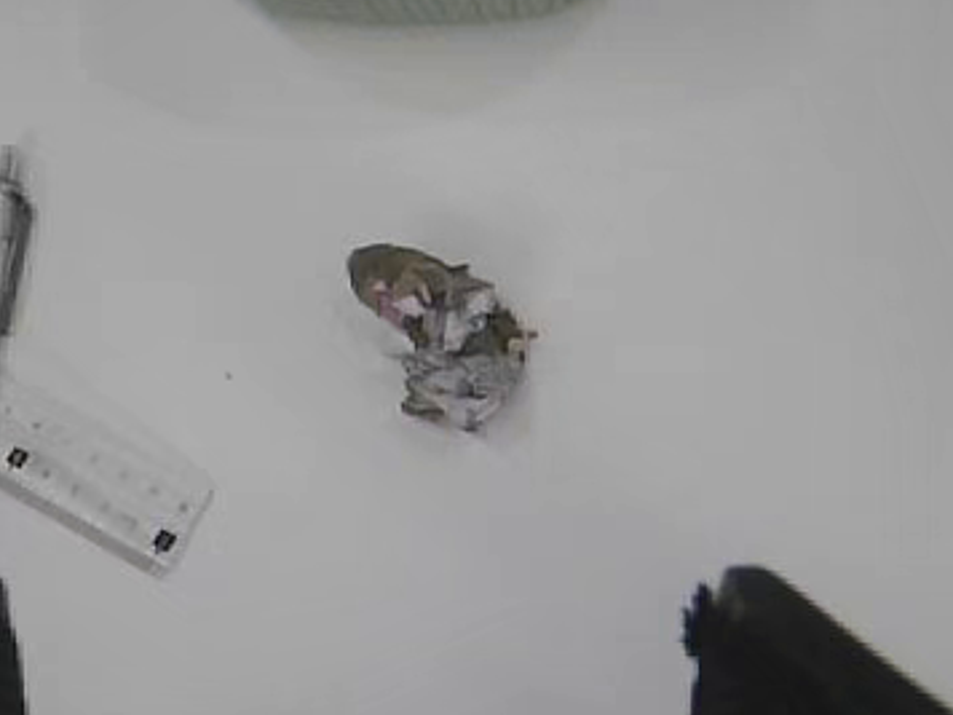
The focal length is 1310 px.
Turn the image a quarter turn anticlockwise: which of the ruler at (76, 464) or the grey pen at (4, 212) is then nearer the left-hand edge?
Answer: The grey pen
If a wipe transition reveals the image starting from the right edge, is the gripper revealed after or before the ruler at (76, 464)?
Answer: Before
If one sentence says the grey pen at (4, 212) is not left of centre and another says the grey pen at (4, 212) is not right of centre, which sentence is correct, the second or the first?
Answer: The second
